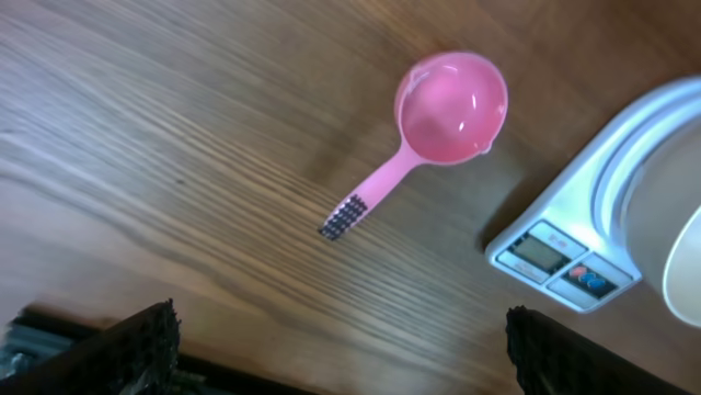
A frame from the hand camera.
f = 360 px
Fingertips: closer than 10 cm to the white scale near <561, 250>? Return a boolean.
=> false
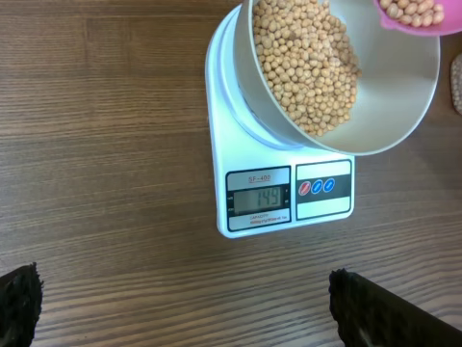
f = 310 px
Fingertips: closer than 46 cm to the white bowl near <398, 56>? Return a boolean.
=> true
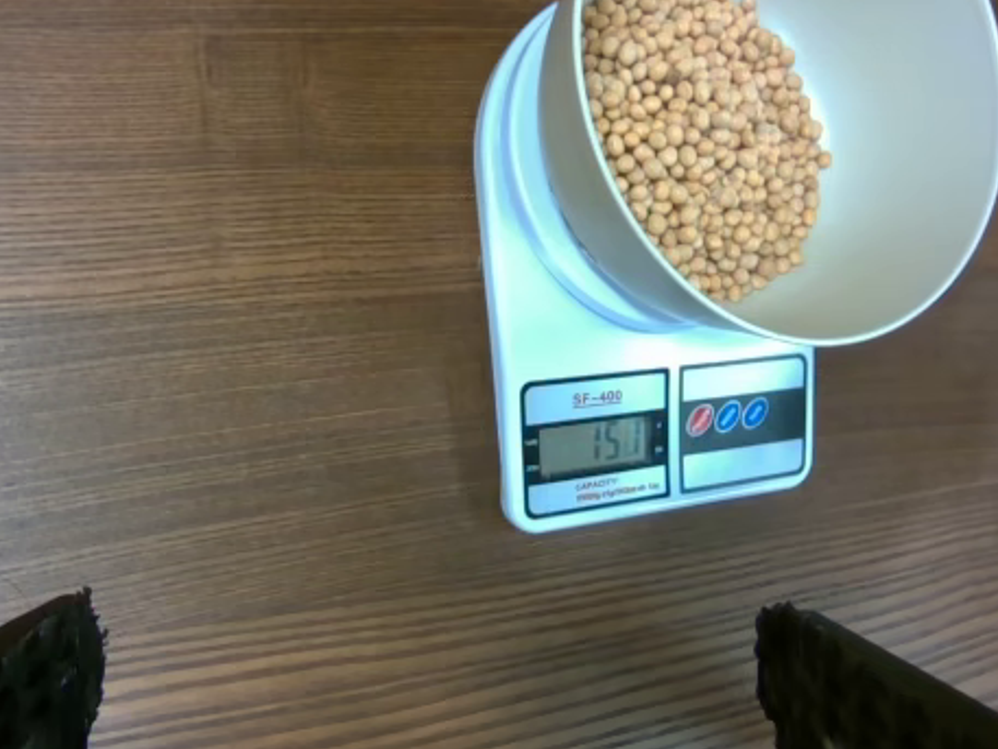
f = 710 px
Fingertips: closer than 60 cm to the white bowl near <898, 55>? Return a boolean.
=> true
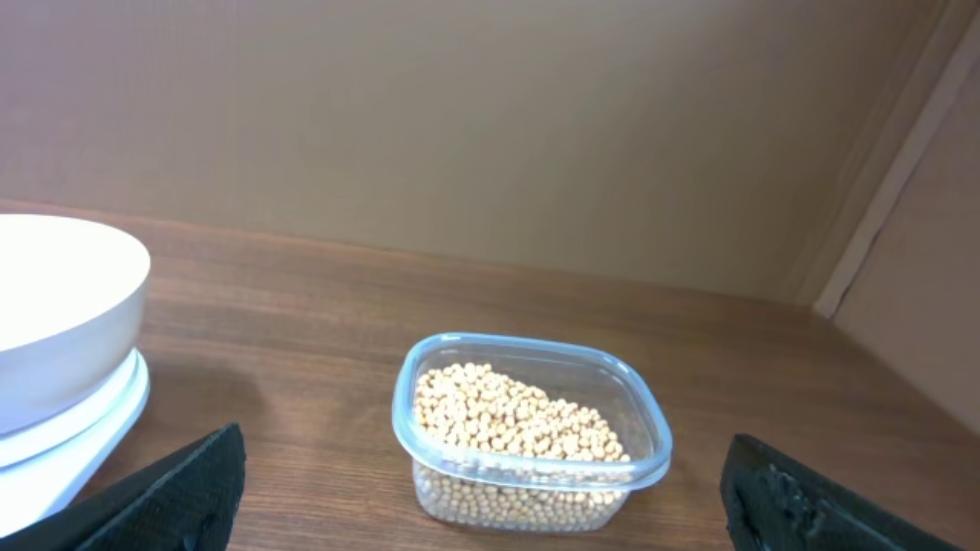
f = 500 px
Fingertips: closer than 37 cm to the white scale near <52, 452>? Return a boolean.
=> true
